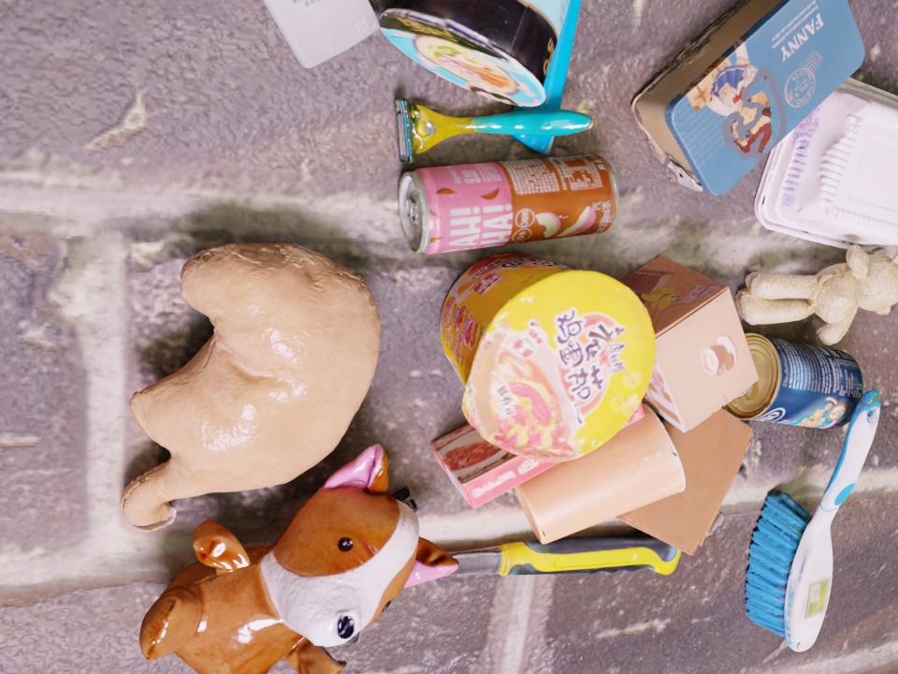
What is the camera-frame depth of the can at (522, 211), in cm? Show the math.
Edge pixels: (400, 214), (616, 187)
Actual size across the line of sight ≈ 15.2 cm
Size in pixels = sqrt((616 - 400)^2 + (214 - 187)^2) = 218 px
Focal length ≈ 860 px
Distance from the camera = focal length * actual size / size in pixels = 860 * 15.2 / 218 = 60.0 cm
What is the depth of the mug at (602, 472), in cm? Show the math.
Edge pixels: (528, 518), (674, 445)
Actual size across the line of sight ≈ 13.1 cm
Size in pixels = sqrt((674 - 528)^2 + (518 - 445)^2) = 163 px
Distance from the camera = focal length * actual size / size in pixels = 860 * 13.1 / 163 = 69.1 cm
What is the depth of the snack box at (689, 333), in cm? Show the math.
Edge pixels: (654, 257), (707, 418)
Actual size across the line of sight ≈ 13.4 cm
Size in pixels = sqrt((707 - 654)^2 + (418 - 257)^2) = 169 px
Distance from the camera = focal length * actual size / size in pixels = 860 * 13.4 / 169 = 68.2 cm
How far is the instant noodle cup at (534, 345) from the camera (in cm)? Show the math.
Edge pixels: (442, 348), (655, 348)
Actual size across the line of sight ≈ 15.3 cm
Size in pixels = 655 - 442 = 213 px
Distance from the camera = focal length * actual size / size in pixels = 860 * 15.3 / 213 = 61.8 cm
